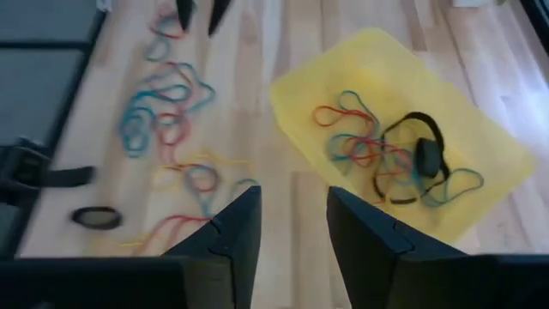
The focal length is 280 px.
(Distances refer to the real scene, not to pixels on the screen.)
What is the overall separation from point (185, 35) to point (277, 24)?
0.508ft

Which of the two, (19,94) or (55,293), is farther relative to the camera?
(19,94)

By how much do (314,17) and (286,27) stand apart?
0.05m

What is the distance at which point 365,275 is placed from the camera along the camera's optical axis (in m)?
0.07

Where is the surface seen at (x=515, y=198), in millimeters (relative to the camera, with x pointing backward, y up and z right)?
(-343, -57, 299)

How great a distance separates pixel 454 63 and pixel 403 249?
477 mm

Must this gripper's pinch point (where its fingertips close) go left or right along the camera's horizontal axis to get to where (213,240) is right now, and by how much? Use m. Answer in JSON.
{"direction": "left", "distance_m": 0.025}

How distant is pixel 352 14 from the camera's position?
48.0 cm

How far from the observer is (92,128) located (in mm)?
391

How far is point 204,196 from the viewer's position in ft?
1.14

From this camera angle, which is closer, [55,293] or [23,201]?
[55,293]

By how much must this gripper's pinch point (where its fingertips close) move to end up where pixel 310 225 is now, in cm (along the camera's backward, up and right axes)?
(-22.4, -6.8, 3.3)

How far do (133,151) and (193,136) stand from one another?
0.08 m

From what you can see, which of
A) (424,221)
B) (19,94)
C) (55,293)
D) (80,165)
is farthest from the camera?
(19,94)

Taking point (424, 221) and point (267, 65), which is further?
point (267, 65)

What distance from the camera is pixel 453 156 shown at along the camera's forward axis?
36.5cm

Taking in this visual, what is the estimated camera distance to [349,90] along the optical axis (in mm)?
411

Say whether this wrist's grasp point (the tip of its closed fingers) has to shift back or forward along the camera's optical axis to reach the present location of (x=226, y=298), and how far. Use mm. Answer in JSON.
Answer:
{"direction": "back", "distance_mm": 55}

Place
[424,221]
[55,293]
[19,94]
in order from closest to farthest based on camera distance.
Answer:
1. [55,293]
2. [424,221]
3. [19,94]

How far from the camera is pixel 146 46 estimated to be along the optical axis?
45.5 cm

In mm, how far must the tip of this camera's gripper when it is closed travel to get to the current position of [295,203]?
239

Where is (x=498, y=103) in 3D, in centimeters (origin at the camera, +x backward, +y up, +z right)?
(-40.0, 7.1, 32.5)

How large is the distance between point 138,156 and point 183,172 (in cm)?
6.8

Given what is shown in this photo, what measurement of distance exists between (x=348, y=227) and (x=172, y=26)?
1.625ft

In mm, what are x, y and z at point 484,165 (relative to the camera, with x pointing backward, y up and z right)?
(-348, -16, 264)

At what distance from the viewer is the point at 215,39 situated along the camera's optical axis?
1.506 ft

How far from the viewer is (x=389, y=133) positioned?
37.9 cm
